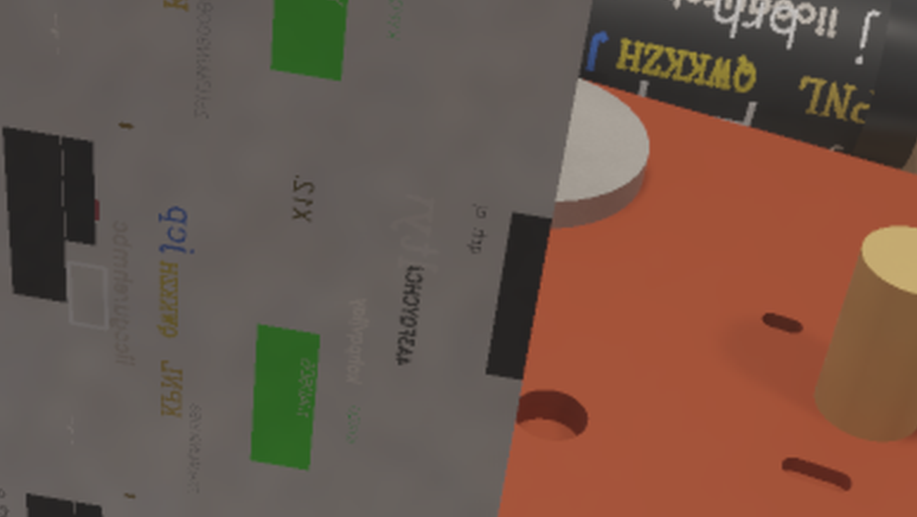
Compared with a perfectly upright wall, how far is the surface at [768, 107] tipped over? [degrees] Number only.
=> 9
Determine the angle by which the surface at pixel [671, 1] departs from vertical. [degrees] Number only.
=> 43
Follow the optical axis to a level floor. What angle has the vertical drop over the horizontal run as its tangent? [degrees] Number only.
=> 37
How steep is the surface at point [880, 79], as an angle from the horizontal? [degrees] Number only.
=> 68
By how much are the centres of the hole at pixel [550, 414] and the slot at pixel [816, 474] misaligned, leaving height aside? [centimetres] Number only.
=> 5
